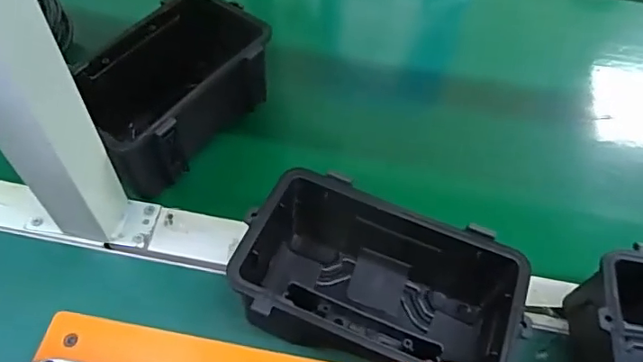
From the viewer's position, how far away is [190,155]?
17.26 inches

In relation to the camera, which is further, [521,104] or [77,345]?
[521,104]

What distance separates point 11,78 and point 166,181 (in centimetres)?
18.0

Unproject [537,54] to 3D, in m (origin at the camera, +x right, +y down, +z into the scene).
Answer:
(0.626, -0.367, 1.497)

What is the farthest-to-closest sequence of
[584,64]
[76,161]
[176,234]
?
[584,64]
[176,234]
[76,161]

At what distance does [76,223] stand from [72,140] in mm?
88

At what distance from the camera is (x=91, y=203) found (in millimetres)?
368

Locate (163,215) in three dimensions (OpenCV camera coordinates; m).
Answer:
(-0.130, 0.029, 0.427)

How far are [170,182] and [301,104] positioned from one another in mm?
661

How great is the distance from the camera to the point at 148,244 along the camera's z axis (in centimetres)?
41.2

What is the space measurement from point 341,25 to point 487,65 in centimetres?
45.9

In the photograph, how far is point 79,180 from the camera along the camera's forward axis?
345 mm

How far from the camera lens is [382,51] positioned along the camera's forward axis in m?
1.56

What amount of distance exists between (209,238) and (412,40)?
1277 millimetres

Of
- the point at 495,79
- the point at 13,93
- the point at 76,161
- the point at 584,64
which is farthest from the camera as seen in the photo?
the point at 495,79

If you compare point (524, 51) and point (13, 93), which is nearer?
point (13, 93)

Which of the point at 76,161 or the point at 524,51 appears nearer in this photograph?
the point at 76,161

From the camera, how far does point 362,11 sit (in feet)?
4.97

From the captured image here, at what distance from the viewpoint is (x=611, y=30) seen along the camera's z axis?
4.298ft

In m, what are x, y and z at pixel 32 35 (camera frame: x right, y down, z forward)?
(-0.146, -0.074, 0.263)

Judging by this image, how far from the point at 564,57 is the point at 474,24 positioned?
26.9 cm

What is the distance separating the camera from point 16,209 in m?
0.42

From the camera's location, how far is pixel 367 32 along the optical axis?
1544 mm
